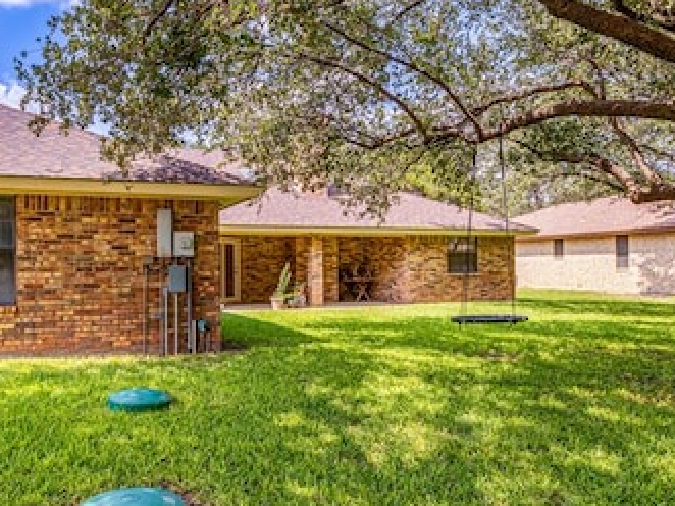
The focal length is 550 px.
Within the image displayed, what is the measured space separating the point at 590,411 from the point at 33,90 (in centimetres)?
624

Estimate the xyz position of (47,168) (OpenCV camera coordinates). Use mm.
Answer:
(-4129, -1205, 7197)

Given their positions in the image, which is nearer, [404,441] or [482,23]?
[404,441]

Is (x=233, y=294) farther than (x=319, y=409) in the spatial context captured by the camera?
Yes

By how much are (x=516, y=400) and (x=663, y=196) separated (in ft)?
12.2

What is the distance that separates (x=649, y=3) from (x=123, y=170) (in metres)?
6.05

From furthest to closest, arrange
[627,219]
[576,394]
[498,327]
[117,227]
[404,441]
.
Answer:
[627,219], [498,327], [117,227], [576,394], [404,441]

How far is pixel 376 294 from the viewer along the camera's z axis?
1908 cm

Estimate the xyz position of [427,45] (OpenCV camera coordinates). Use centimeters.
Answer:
(113, -286, 810)

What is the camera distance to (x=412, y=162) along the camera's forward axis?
906cm

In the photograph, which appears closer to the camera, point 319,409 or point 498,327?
point 319,409

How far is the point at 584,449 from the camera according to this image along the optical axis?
4.56 m

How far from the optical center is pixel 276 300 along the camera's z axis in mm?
15694

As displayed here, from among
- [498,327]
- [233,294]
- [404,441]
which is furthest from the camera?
[233,294]

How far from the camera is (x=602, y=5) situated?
290 inches

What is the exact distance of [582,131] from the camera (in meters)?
9.47

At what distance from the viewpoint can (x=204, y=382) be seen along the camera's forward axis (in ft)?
20.0

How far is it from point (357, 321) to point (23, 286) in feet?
24.6

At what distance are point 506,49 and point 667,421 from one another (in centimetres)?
566

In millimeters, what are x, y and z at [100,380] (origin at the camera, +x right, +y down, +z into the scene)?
(-2741, 1476, 5898)

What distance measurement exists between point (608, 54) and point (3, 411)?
8649 mm

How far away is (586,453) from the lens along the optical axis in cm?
447

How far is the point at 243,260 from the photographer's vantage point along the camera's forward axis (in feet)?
56.5
